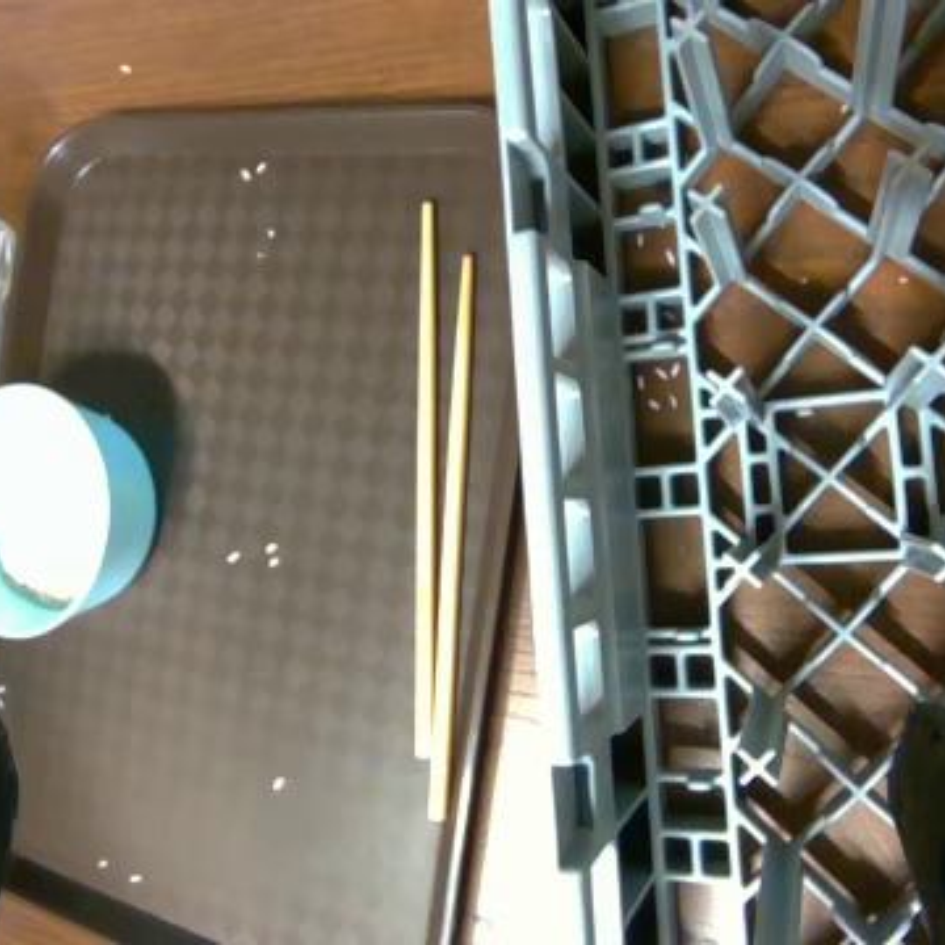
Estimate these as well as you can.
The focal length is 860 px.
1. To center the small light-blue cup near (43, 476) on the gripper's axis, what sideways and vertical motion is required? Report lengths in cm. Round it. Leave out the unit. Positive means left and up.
(22, -11)
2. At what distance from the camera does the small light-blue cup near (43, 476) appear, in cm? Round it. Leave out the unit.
44
